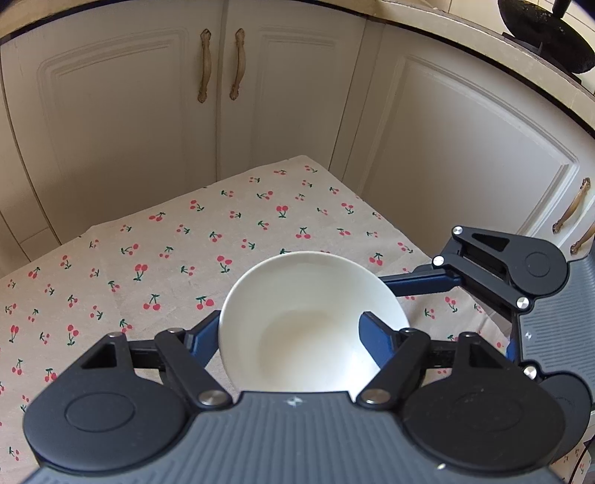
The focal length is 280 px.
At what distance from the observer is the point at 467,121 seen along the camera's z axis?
0.454 m

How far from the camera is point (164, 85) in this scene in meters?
0.369

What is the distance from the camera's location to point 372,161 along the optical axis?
711 millimetres

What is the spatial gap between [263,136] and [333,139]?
25.3 centimetres

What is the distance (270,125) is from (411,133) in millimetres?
335

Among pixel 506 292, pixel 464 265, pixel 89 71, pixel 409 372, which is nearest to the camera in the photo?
pixel 409 372

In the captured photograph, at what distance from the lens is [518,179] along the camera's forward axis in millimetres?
415

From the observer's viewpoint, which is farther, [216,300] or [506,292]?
[216,300]

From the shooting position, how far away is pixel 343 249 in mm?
259

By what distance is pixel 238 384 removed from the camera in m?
0.129

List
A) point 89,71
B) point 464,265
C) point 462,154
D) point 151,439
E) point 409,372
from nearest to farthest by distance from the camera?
point 151,439
point 409,372
point 464,265
point 89,71
point 462,154

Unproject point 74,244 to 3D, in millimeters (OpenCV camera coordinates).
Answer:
(-220, -6, 211)

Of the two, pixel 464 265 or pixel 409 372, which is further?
pixel 464 265

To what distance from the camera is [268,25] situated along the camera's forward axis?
0.389 meters

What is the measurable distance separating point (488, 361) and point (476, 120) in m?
0.568

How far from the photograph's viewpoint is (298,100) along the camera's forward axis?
57.6 centimetres

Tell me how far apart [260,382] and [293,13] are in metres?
0.588

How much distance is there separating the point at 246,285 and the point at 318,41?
1.895 ft

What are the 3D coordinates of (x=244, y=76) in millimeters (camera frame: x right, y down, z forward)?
(-97, -332, 450)

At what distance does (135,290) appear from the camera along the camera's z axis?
19.8 centimetres

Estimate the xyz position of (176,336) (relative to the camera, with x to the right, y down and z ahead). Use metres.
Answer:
(-0.048, 0.035, 0.101)

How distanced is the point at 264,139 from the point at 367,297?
0.523 metres
